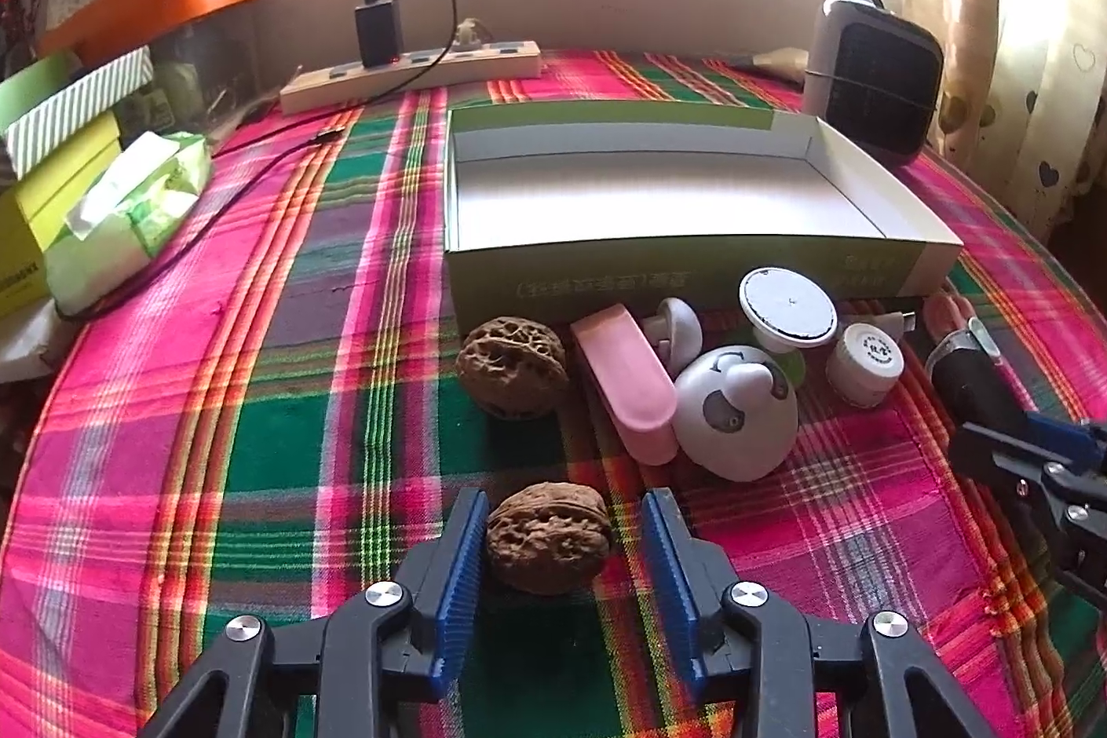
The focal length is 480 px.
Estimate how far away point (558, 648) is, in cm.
10.6
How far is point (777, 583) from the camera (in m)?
0.115
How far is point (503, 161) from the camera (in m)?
0.256
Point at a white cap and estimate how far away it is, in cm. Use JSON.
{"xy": [867, 364], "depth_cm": 14.2}
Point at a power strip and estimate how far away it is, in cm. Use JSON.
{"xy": [517, 60], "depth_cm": 37.3}
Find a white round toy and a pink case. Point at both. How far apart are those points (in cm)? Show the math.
White round toy: at (736, 425), depth ≈ 12.8 cm
Pink case: at (635, 389), depth ≈ 12.9 cm
Offset in the image plane ≈ 3.0 cm
Depth offset = 12.9 − 12.8 = 0.1 cm
Straight-line distance = √(offset in the image plane² + depth offset²) = √(3.0² + 0.1²) = 3.0 cm
